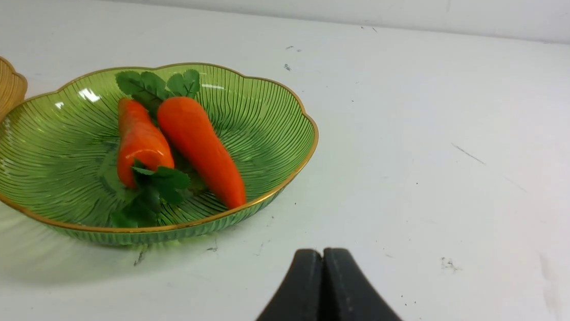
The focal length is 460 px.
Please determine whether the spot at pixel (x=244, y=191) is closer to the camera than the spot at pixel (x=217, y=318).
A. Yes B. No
B.
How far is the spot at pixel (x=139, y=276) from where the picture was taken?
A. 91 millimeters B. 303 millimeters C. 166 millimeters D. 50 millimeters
B.
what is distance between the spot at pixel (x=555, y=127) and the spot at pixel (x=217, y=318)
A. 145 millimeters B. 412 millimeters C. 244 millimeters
B.
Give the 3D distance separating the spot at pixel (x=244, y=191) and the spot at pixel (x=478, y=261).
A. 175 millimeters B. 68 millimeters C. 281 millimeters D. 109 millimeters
A.
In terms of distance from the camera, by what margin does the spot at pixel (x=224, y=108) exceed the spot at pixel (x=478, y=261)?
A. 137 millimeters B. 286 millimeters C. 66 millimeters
A.
